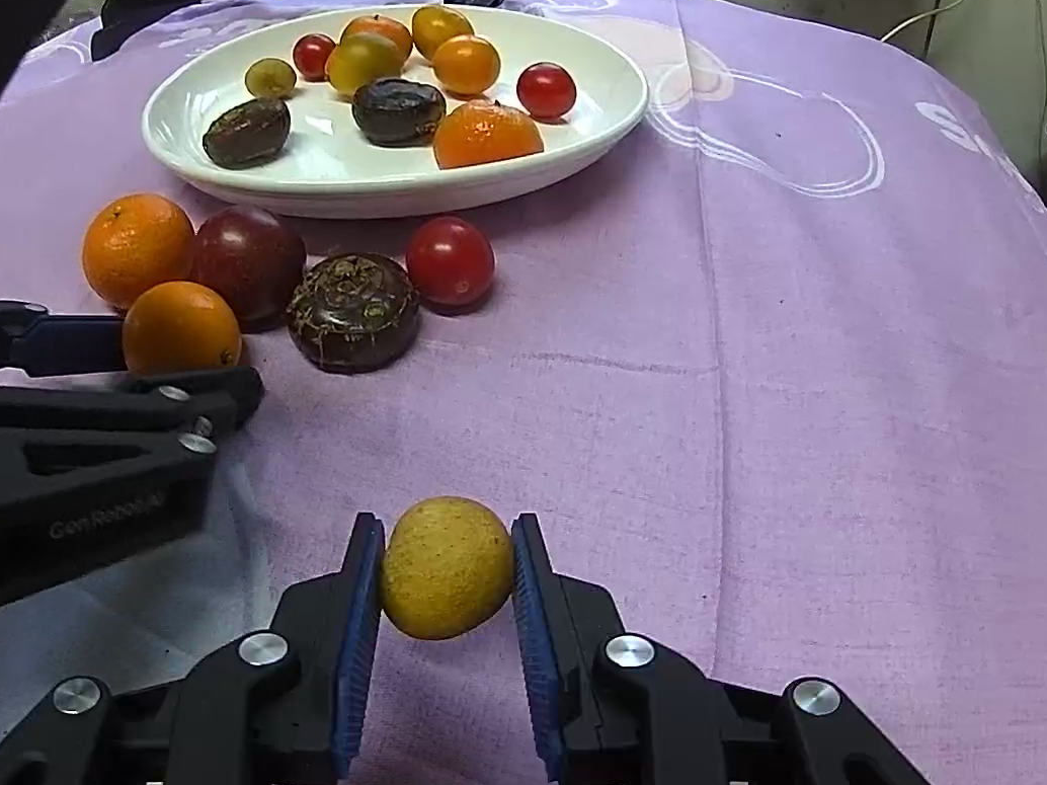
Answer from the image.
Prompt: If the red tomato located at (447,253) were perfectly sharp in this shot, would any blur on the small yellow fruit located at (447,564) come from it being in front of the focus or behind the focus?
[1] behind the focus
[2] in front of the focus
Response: 2

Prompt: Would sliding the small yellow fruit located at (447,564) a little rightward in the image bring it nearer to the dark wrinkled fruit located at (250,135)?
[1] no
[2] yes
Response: 1

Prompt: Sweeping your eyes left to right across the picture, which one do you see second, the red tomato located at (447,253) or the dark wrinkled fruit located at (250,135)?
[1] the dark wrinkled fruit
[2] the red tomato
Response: 2

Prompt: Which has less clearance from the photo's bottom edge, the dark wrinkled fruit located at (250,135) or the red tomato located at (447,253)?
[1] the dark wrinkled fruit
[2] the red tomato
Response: 2

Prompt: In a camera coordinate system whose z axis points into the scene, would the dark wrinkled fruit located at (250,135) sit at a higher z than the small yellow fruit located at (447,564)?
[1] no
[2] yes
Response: 2

